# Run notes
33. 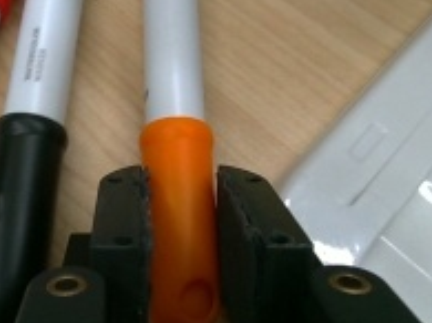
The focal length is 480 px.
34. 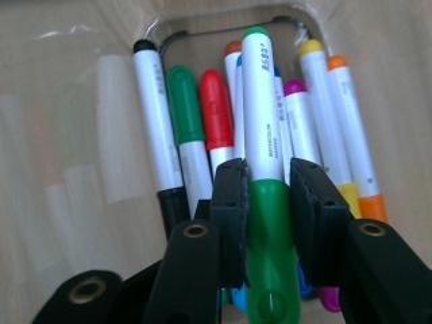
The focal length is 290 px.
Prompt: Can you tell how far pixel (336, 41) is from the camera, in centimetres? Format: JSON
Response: {"answer_cm": 19.4}

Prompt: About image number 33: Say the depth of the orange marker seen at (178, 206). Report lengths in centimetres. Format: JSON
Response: {"answer_cm": 8.9}

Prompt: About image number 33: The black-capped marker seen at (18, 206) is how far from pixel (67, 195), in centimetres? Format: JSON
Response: {"answer_cm": 1.8}

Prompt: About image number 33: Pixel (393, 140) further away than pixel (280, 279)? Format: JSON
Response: {"answer": true}

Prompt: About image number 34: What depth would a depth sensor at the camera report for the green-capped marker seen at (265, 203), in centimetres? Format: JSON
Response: {"answer_cm": 9.3}

